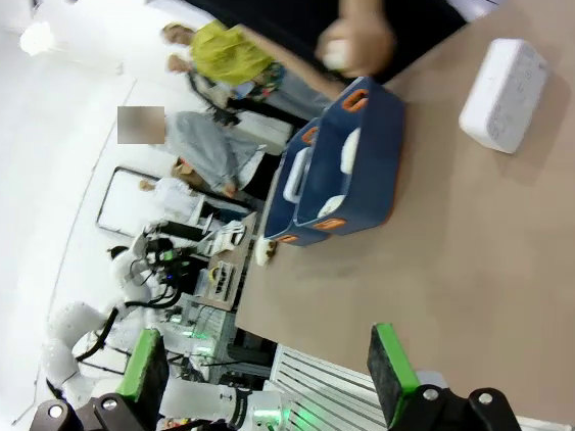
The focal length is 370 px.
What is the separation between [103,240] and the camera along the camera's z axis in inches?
181.38

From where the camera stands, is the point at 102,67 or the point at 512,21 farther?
the point at 102,67

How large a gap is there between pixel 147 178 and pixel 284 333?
15.629ft

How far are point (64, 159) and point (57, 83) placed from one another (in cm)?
118.6

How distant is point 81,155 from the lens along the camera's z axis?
4515 millimetres

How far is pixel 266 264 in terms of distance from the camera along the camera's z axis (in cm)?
113.6

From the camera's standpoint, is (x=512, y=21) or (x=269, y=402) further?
(x=269, y=402)

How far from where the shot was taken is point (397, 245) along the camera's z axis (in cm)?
55.4

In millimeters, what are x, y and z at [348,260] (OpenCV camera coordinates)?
(114, 85, 680)

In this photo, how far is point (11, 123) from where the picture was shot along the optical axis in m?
4.009

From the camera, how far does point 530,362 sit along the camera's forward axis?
28.0 centimetres

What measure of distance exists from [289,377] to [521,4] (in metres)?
1.105

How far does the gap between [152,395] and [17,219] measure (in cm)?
521.5

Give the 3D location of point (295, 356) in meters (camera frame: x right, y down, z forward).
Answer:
(0.024, 0.437, 1.087)

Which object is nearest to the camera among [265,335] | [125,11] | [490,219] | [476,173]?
[490,219]

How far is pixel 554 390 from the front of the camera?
0.243 metres

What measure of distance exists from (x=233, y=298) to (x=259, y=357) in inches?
17.37

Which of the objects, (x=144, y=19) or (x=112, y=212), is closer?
(x=144, y=19)

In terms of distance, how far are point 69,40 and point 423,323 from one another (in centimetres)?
526.8

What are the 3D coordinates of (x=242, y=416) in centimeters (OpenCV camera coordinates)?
(-13.5, 58.6, 96.8)

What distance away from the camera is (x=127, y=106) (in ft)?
15.906

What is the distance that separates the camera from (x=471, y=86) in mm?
494

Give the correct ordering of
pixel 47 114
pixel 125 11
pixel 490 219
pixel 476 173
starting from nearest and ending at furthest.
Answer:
pixel 490 219
pixel 476 173
pixel 125 11
pixel 47 114
